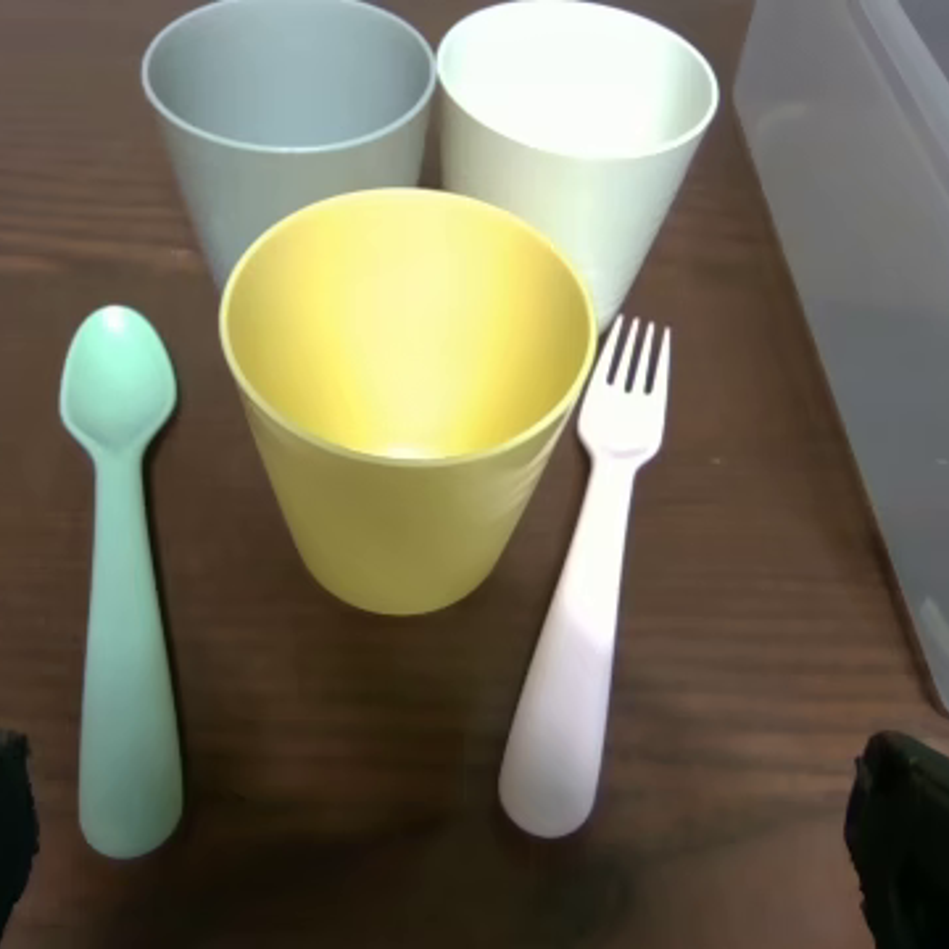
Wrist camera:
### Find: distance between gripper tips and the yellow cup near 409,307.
approximately 5.3 inches

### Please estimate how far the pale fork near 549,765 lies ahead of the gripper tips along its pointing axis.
approximately 3.1 inches

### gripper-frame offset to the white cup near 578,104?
1.8 inches right; 2.4 inches up; 8.4 inches forward

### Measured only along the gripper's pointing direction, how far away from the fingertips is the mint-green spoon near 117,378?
approximately 6.5 inches

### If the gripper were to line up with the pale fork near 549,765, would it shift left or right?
right

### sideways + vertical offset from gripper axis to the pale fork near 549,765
1.1 inches right; 3.0 inches down

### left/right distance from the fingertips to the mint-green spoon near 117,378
3.6 inches left

